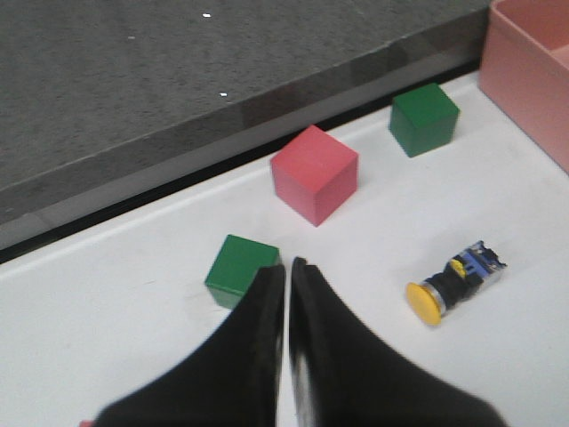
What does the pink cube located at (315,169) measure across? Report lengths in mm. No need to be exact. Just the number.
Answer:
83
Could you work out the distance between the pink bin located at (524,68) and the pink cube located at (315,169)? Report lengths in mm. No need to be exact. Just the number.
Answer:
228
